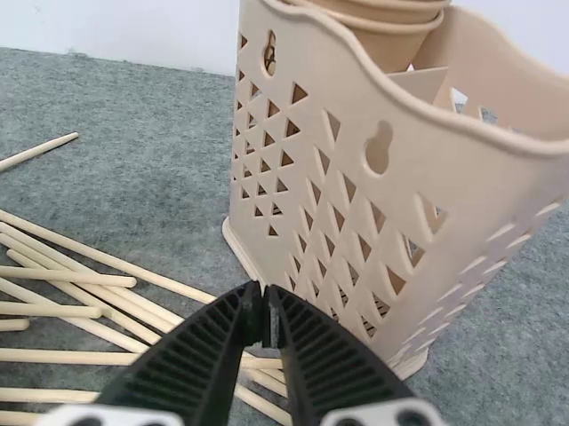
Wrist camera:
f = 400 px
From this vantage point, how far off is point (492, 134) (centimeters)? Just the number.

9.2

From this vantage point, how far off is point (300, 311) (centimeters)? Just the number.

11.7

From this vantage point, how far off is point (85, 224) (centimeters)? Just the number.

24.9

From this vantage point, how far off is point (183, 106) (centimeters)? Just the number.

36.2

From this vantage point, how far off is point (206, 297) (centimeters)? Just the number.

22.1

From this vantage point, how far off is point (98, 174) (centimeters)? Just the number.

28.1

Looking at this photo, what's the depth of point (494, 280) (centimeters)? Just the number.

27.4

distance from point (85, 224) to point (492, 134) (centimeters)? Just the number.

23.5

